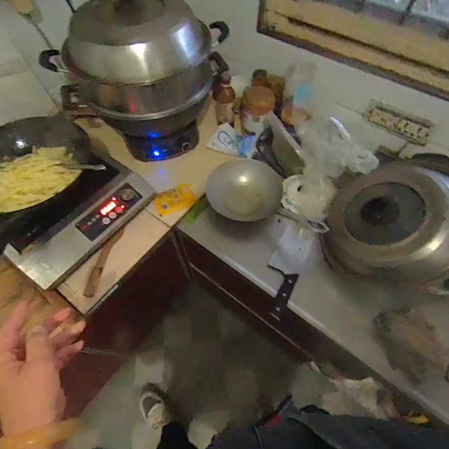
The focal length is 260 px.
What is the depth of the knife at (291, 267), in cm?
66.9
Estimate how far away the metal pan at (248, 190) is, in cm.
77.5
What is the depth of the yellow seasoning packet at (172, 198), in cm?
75.7
